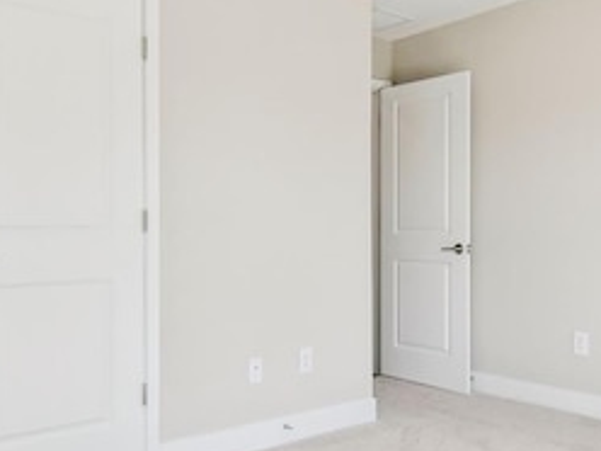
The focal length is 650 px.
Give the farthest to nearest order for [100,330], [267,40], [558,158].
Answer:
[558,158]
[267,40]
[100,330]

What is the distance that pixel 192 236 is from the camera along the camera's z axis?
296 centimetres

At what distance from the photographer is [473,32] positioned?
430cm

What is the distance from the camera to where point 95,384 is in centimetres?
268

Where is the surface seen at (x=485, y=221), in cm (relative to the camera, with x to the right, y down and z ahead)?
(122, -2, 422)

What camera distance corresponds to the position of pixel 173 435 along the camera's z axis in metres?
2.86

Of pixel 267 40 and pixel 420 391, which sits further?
pixel 420 391

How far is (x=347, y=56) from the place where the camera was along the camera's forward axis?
3.58m

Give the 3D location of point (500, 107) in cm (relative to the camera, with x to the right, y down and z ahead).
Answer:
(128, -74, 414)

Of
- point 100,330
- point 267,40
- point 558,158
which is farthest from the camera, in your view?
point 558,158

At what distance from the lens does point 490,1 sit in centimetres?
403

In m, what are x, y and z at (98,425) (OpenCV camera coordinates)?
(-0.82, 0.82, 2.68)

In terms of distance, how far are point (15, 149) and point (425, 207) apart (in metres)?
2.64

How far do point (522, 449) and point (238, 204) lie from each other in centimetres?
177

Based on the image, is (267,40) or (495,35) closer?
(267,40)

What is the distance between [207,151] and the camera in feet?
9.87

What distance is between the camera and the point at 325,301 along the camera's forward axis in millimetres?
3448

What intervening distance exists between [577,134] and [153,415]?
2753 millimetres

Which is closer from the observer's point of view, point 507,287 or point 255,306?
point 255,306

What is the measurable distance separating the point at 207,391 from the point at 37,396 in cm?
74

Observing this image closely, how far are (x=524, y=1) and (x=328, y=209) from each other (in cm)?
185

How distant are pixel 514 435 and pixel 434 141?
1913 millimetres

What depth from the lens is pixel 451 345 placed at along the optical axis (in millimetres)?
4167
